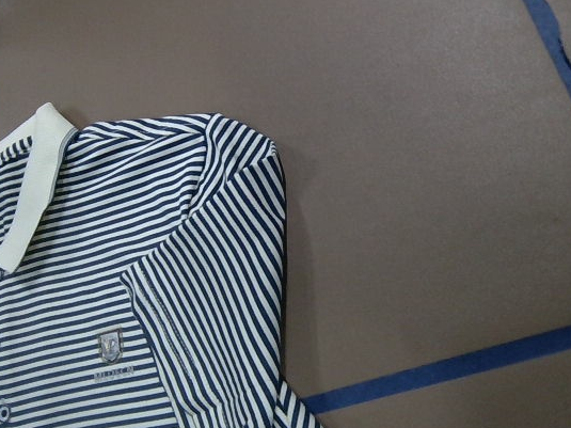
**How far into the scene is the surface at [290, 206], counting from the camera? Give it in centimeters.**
Maybe 29.1cm.

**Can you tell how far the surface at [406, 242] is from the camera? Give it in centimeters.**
25.9cm from the camera.

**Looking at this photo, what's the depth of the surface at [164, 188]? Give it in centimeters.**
32.2cm, roughly.

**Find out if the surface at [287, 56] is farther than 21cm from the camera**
Yes

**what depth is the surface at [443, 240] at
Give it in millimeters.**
Approximately 252mm.

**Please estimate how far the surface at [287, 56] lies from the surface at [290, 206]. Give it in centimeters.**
The distance is about 9.7cm.

